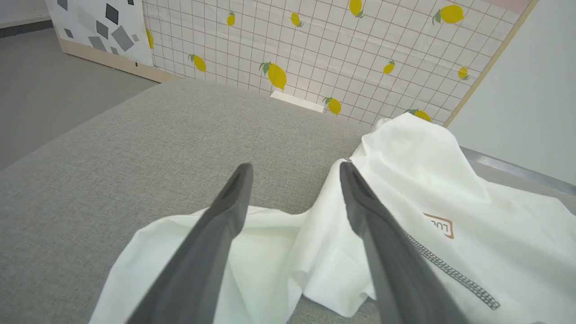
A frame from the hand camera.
Measure the sleeve cloth near (270,252) to the spot at (281,42), straight line.
It comes to 77.8cm.

Checking: how far is the spot at (86,66) from my camera right now?
The camera is 101.3cm from the spot at (86,66).

For the sleeve cloth near (270,252) and the lemon-patterned grid wall near (315,45), which is farther from the camera?
The lemon-patterned grid wall lies farther out.

ok so the spot at (86,21) and the spot at (501,41), which one is further away from the camera in this shot
The spot at (86,21) is further.

Who is nearer to the camera, the spot at (241,292) or the spot at (111,54)?
The spot at (241,292) is closest.

